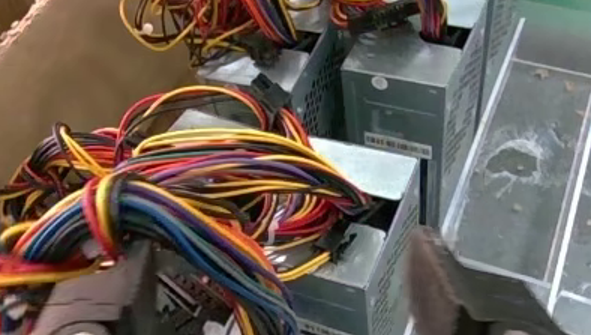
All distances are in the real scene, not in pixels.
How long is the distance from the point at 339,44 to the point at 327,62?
0.064 feet

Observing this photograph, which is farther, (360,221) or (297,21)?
(297,21)

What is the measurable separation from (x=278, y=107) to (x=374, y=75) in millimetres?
89

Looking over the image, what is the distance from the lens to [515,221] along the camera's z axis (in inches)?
20.82

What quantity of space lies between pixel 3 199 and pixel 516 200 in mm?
388

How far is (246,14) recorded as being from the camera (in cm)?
42.5

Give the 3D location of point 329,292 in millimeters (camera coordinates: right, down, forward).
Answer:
(16, 62, 320)

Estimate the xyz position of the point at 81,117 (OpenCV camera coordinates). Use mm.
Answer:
(-147, -34, 443)

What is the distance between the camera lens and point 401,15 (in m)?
0.414

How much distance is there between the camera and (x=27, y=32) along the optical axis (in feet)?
1.310

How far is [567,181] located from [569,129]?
0.057m

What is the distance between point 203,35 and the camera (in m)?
0.426

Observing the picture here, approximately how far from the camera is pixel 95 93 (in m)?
0.455

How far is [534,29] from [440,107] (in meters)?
0.280

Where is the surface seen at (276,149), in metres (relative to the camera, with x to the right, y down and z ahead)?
(-0.009, -0.007, 0.288)

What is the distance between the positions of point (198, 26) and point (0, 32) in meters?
0.171

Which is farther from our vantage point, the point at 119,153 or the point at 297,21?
the point at 297,21

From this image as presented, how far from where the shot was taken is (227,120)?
372 millimetres

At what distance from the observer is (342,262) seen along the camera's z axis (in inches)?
12.55

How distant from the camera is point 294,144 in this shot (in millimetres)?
293
